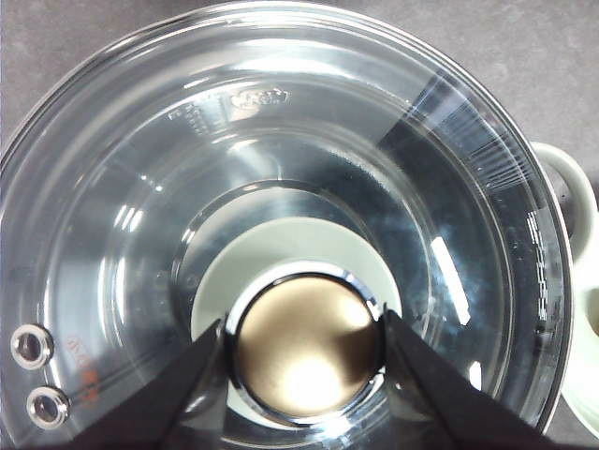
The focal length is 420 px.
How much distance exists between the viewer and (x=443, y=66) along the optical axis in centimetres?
16.9

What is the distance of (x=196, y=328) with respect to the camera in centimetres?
13.6

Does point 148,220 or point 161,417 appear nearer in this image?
point 161,417

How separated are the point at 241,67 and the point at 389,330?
12.3cm

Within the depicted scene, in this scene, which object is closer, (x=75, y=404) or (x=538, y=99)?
(x=75, y=404)

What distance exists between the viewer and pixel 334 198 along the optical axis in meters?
0.250

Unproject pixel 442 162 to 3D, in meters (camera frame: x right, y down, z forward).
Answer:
(0.060, -0.028, 0.196)

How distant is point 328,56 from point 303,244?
84 mm

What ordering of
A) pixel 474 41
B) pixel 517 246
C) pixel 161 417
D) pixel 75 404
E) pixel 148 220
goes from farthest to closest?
pixel 474 41 → pixel 148 220 → pixel 517 246 → pixel 75 404 → pixel 161 417

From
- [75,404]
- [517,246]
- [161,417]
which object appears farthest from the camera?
[517,246]

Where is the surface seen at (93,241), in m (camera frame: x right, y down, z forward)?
(-0.095, 0.007, 0.185)

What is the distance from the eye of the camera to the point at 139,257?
211mm

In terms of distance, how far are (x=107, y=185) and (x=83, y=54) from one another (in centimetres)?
17.4

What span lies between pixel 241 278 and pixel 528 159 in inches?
4.88

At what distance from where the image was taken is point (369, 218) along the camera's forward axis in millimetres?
249

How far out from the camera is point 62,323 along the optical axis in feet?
0.561

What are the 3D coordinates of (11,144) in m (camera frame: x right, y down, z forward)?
(-0.106, -0.028, 0.151)

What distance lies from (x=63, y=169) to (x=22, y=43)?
7.91 inches

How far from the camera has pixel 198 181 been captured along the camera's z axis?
220 mm

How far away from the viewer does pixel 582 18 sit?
0.340 meters

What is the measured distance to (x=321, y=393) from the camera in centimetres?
10.3

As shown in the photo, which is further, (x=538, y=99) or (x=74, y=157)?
(x=538, y=99)

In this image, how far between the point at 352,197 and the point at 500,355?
0.111 metres
